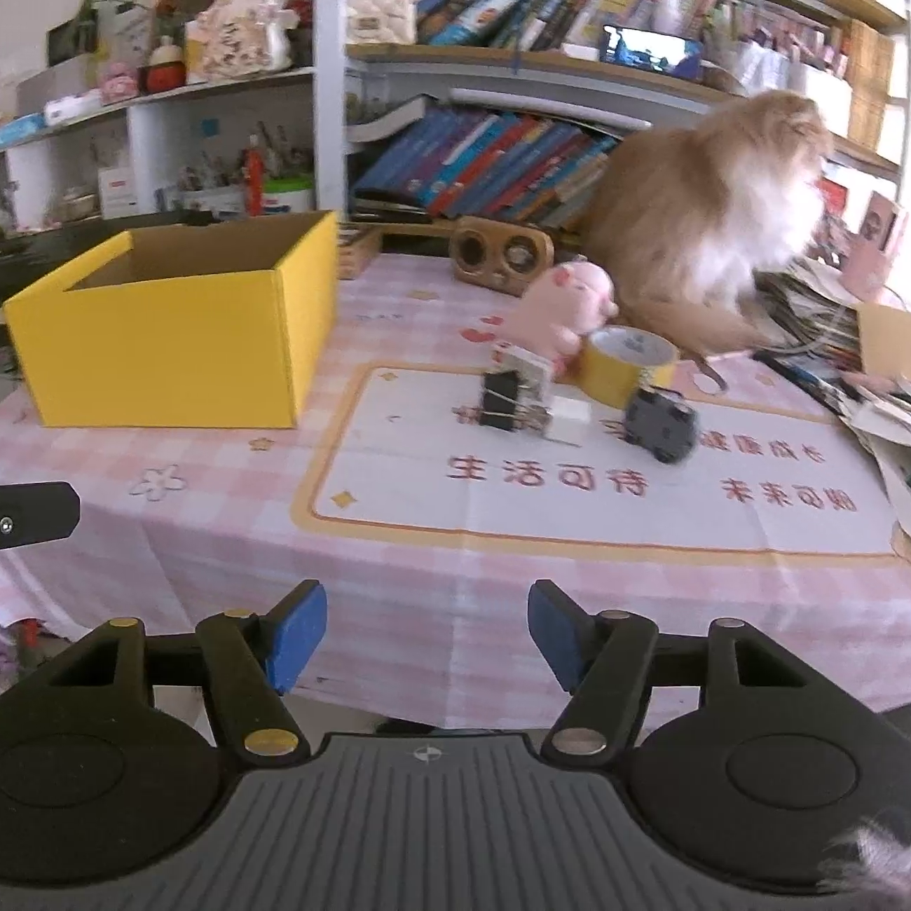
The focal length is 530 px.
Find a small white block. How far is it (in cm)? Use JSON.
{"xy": [570, 414], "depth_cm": 34.7}
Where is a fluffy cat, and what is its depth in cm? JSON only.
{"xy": [717, 218], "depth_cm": 47.2}
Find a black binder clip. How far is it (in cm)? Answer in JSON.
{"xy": [504, 407], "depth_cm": 35.9}
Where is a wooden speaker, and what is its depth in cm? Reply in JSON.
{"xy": [500, 253], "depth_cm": 57.6}
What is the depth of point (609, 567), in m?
0.270
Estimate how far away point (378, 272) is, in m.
0.658
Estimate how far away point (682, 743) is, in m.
0.052
